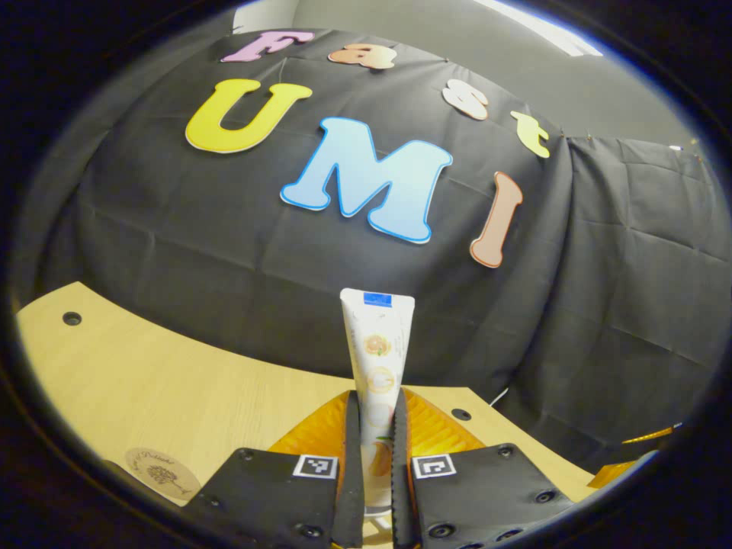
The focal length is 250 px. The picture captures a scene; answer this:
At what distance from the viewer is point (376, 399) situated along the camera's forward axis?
9.8 cm

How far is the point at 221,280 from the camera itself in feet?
1.863

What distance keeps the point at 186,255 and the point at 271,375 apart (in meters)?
0.425

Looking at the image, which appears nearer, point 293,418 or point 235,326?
point 293,418

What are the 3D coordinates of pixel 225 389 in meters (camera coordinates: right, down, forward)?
(-0.260, 0.234, 0.345)

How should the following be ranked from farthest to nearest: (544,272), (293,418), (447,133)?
(544,272) → (447,133) → (293,418)

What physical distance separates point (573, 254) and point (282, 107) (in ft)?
4.056

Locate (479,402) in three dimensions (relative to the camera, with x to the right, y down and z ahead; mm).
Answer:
(346, 449, 596)

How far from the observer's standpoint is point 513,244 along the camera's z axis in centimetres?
73.9

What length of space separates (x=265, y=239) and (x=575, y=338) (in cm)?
112.7

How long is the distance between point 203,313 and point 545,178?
1329 millimetres

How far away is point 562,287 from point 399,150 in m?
0.865

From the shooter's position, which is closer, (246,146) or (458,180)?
(246,146)

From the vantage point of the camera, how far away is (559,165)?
73.2 centimetres

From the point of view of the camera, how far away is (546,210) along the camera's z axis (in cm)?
74.8

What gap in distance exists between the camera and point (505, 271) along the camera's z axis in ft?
2.447

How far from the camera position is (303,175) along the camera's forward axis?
58.7 cm

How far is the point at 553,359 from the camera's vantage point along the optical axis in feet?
2.311

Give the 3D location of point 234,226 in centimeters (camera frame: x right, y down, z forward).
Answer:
(-34.6, -14.4, 56.5)

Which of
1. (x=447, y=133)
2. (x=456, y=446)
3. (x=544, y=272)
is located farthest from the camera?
(x=544, y=272)

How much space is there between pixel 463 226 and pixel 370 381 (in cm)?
69.8

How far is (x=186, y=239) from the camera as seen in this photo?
0.530 meters
